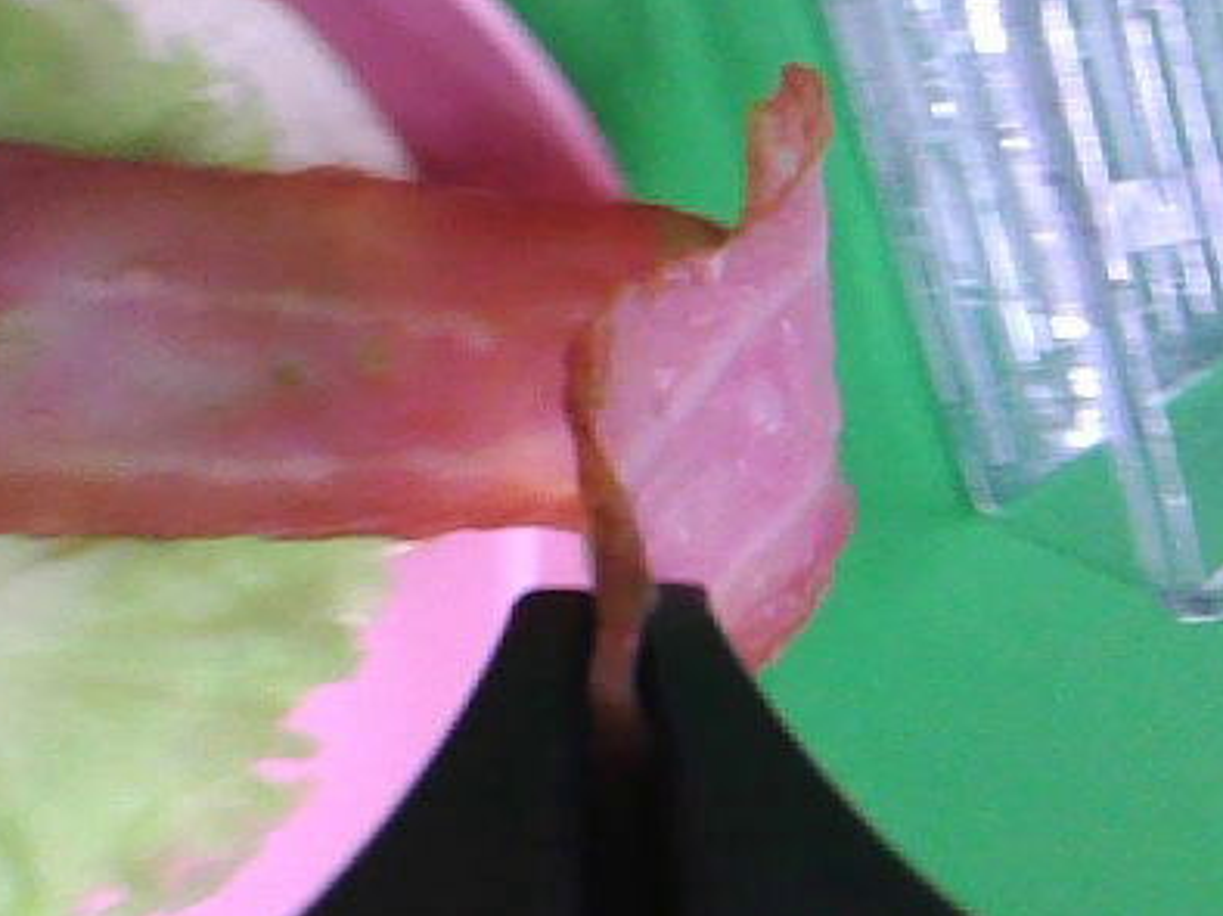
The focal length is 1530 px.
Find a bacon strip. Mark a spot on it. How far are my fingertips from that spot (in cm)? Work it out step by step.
Where the fingertips would meet: at (599, 695), depth ≈ 12.1 cm
Bacon strip: at (1, 336), depth ≈ 16.0 cm
Ahead = object depth - fingertip depth = 16.0 - 12.1 = 3.9 cm
Right of the fingertips ≈ -6.2 cm
Down from the fingertips ≈ -2.7 cm
Straight-line distance = √(ahead² + right² + down²) = √(3.9² + (-6.2)² + (-2.7)²) = 7.8 cm
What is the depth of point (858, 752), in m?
0.280
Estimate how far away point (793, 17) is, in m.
0.261
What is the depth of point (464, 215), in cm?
19.2
